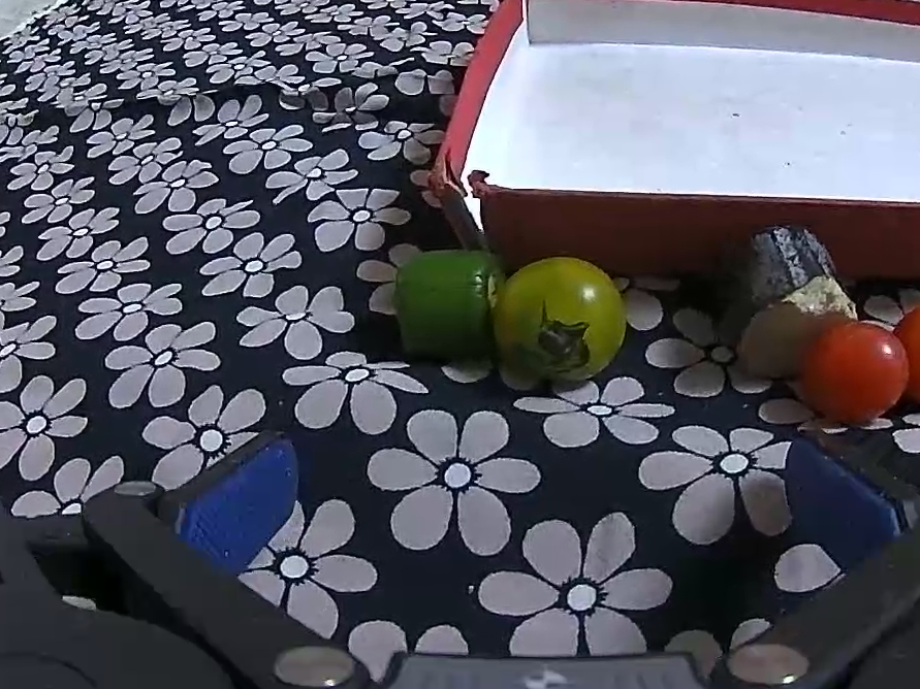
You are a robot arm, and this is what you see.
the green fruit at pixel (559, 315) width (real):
3.4 centimeters
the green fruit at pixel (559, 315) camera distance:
19.2 centimeters
